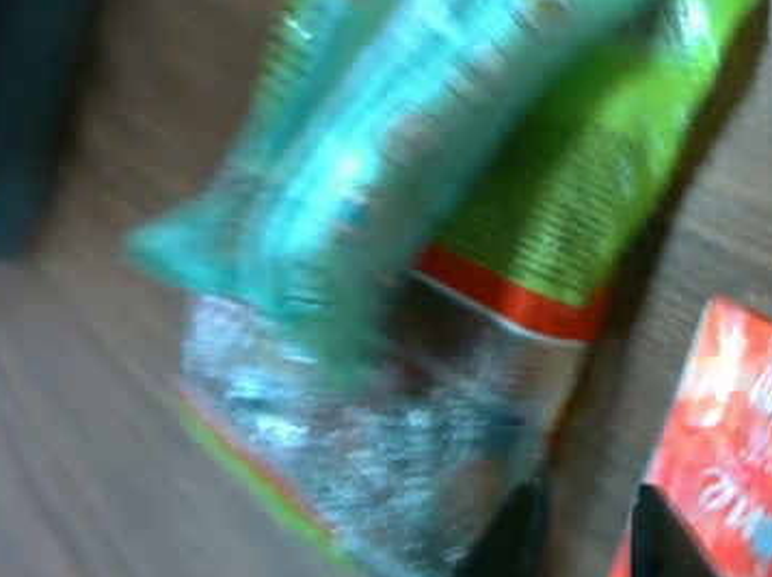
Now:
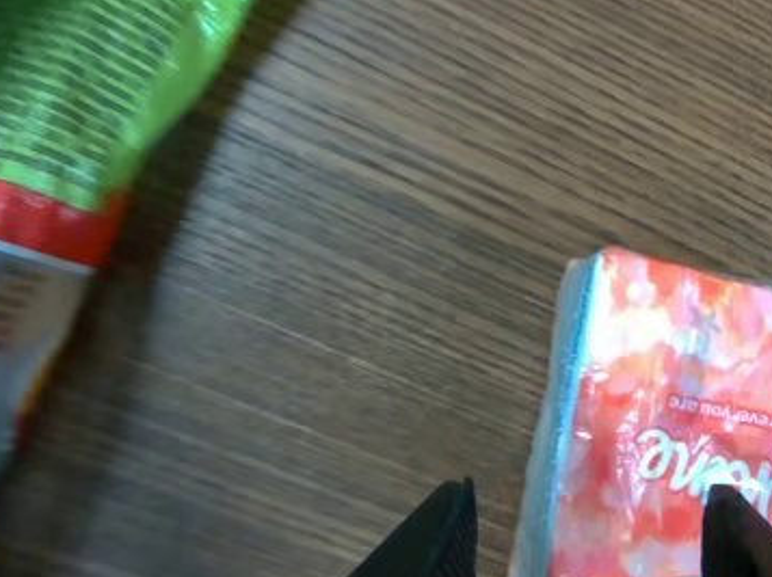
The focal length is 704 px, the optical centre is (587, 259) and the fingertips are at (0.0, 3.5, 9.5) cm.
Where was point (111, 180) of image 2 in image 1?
[591, 283]
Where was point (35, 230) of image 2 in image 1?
[546, 322]
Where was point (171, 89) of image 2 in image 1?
[629, 211]
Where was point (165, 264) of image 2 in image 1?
[632, 336]
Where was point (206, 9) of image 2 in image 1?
[653, 140]
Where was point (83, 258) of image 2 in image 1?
[575, 337]
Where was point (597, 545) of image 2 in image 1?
out of view
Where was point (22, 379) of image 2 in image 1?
[545, 415]
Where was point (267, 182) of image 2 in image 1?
[702, 272]
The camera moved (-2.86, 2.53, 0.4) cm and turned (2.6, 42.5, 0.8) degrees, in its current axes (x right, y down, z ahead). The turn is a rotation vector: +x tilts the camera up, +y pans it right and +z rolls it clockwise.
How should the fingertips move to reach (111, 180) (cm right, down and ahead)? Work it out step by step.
Same point in image 1: (591, 283)
Lens distortion: small
With the camera's turn undone = (591, 283) rotated by (-2.6, -42.5, -0.8) degrees = (-51, 336)
Disparity in x = -51 - 111 = -162 px
Pixels from centre = -51 - 587 = -638 px
Depth = (focal length × move right - pixels from centre × move ahead) / disparity = (704 × (-2.86) - (-638) × 0.4) / (-162) = (-2013.44 - (-255.2)) / (-162) = -1758.24 / (-162) = 10.9 cm
Right of the camera = (x - centre x) × depth / focal length = (111 - 587) × 10.9 / 704 = -7.4 cm
Down from the camera = (y - centre y) × depth / focal length = (180 - 259) × 10.9 / 704 = -1.2 cm
From the fingertips = (right, down, depth) - fingertips = (-7.4, -1.2, 10.9) - (0.0, 3.5, 9.5) = (-7.4, -4.7, 1.4) cm
Between the fingers? no
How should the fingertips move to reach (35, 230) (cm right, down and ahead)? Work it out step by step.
Same point in image 1: (546, 322)
Lens distortion: small
With the camera's turn undone = (546, 322) rotated by (-2.6, -42.5, -0.8) degrees = (-139, 396)
Disparity in x = -139 - 35 = -174 px
Pixels from centre = -139 - 587 = -726 px
Depth = (focal length × move right - pixels from centre × move ahead) / disparity = (704 × (-2.86) - (-726) × 0.4) / (-174) = (-2013.44 - (-290.4)) / (-174) = -1723.04 / (-174) = 9.9 cm
Right of the camera = (x - centre x) × depth / focal length = (35 - 587) × 9.9 / 704 = -7.8 cm
Down from the camera = (y - centre y) × depth / focal length = (230 - 259) × 9.9 / 704 = -0.4 cm
From the fingertips = (right, down, depth) - fingertips = (-7.8, -0.4, 9.9) - (0.0, 3.5, 9.5) = (-7.8, -3.9, 0.4) cm
Between the fingers? no
